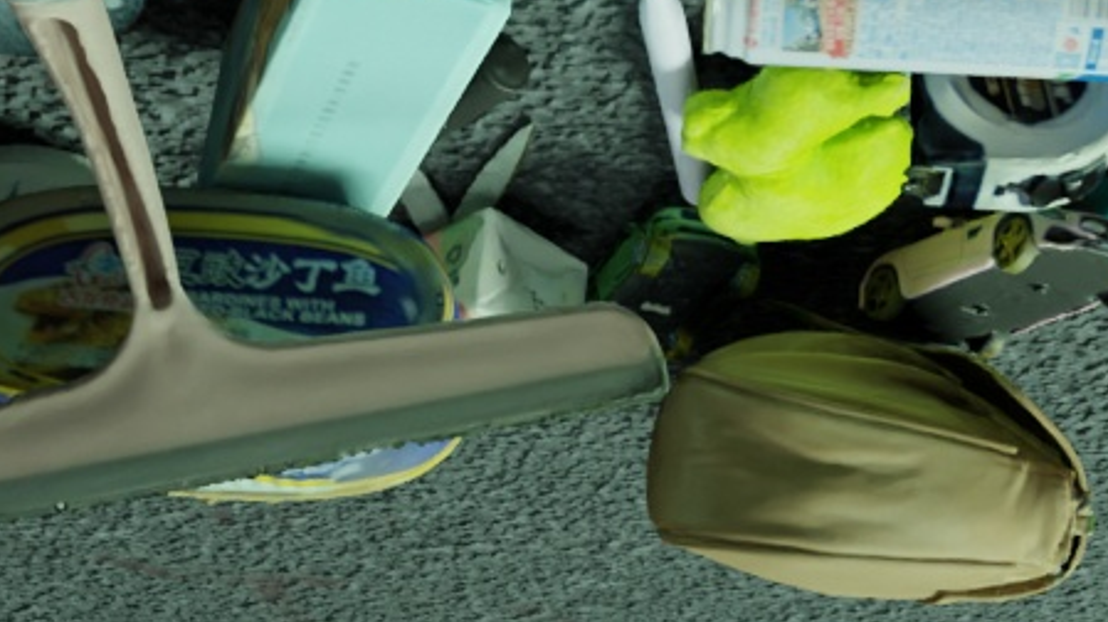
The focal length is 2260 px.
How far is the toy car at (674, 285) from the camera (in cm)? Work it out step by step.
Opposite edges: (625, 235), (725, 315)
Actual size ≈ 4.5 cm
Size in pixels = √((725 - 625)² + (315 - 235)²) = 128 px
Depth = focal length · actual size / size in pixels = 2260 · 4.5 / 128 = 79.5 cm
